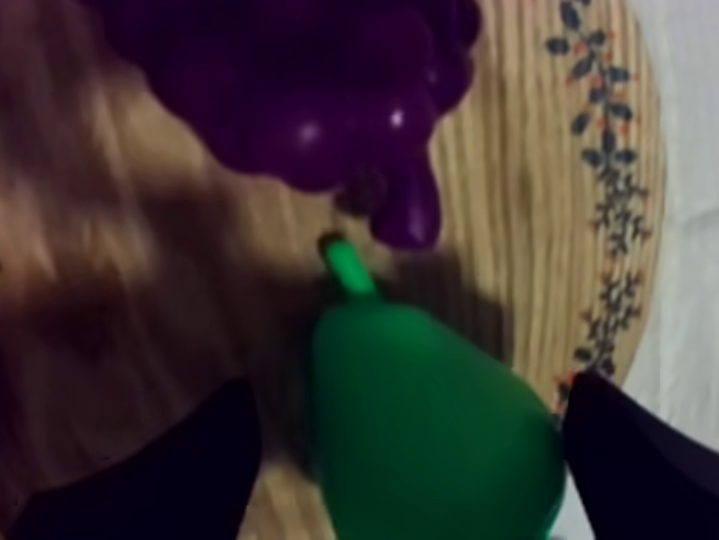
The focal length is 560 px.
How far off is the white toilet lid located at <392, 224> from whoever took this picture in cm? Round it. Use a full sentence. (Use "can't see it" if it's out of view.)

can't see it

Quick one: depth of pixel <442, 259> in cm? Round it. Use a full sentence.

The camera's distance to pixel <442, 259> comes out to 16 centimeters.

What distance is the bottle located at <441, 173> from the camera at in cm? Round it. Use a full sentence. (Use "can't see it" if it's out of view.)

can't see it

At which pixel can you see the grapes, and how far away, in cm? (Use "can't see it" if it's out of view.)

<315, 73>, 9 centimeters

